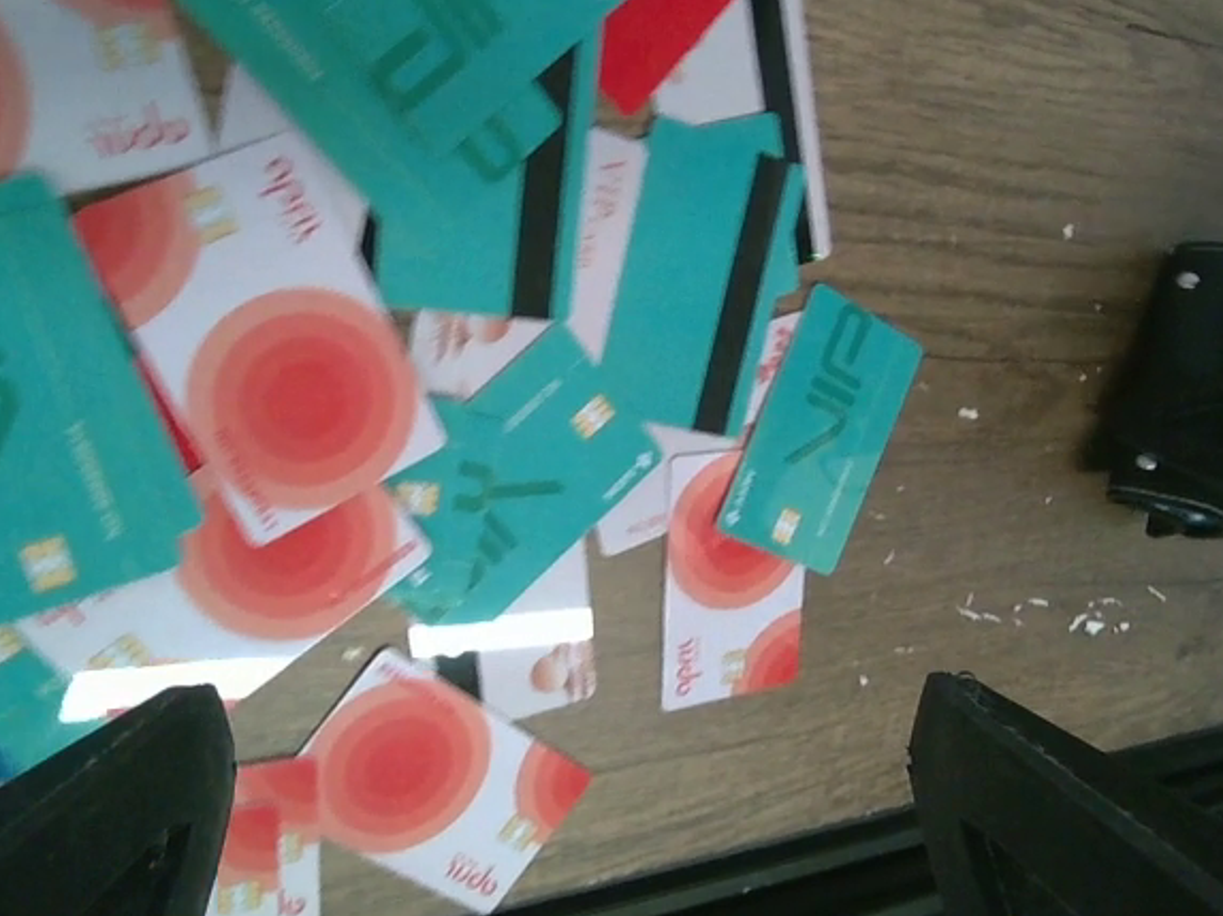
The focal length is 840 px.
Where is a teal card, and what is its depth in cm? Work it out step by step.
Pixel: (837, 396)
Edges: (773, 551), (870, 314)
Size in the image = sqrt((870 - 773)^2 + (551 - 314)^2) = 256 px
Physical size: about 8.5 cm
Depth = focal length * physical size / size in the image = 840 * 8.5 / 256 = 27.9 cm
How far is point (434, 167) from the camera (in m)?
0.212
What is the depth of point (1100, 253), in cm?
31.7
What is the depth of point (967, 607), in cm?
32.3
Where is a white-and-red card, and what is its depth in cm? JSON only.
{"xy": [733, 598], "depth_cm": 27.5}
